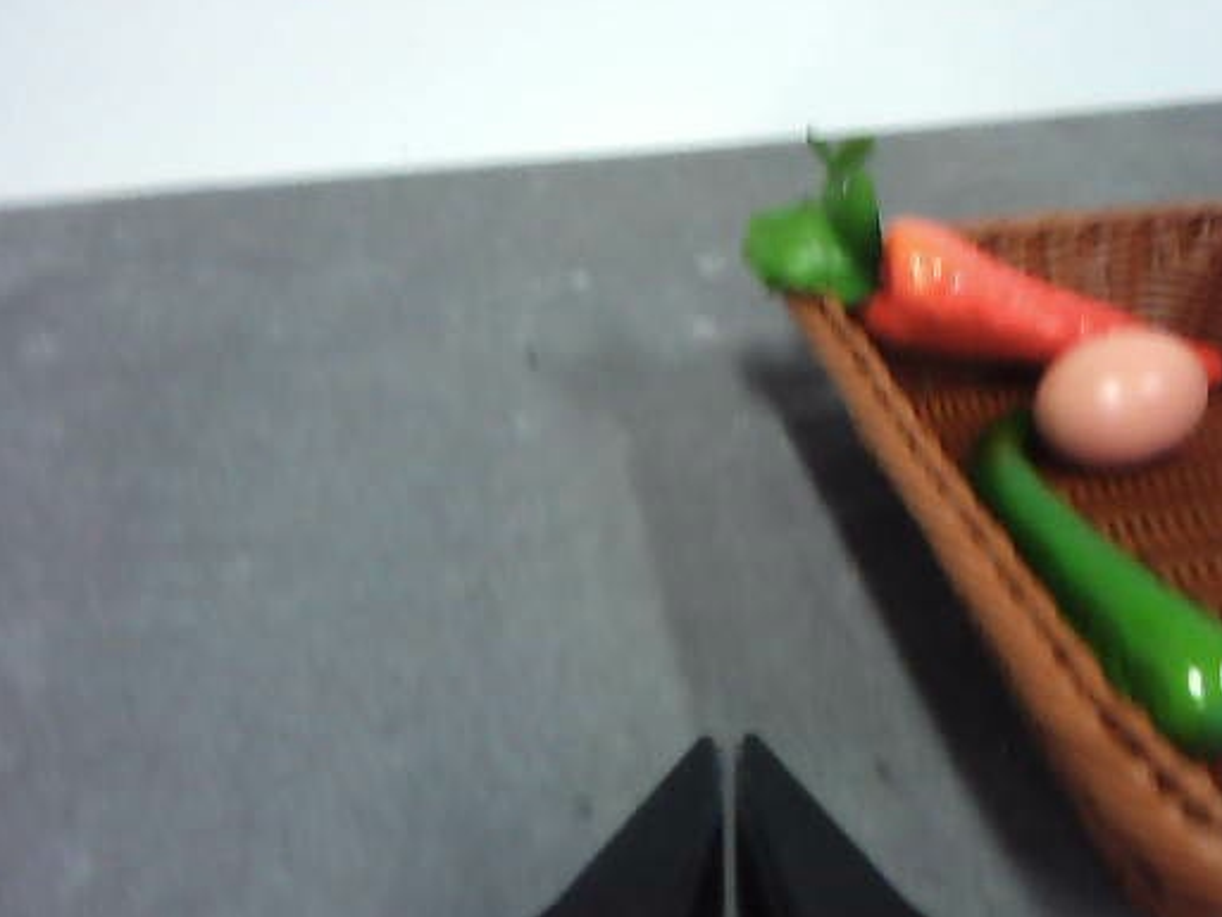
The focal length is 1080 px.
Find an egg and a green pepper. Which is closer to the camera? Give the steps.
Egg: pixel (1118, 396), depth: about 34.6 cm
Green pepper: pixel (1118, 599), depth: about 27.0 cm
Depths: 27.0 < 34.6
Closer to the camera: green pepper
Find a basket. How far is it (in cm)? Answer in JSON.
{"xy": [1192, 851], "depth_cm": 17.9}
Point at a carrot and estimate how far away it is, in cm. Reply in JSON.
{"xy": [996, 303], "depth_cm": 37.1}
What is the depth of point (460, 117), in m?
0.696
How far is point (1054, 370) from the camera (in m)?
0.364
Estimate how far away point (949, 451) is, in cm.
39.0
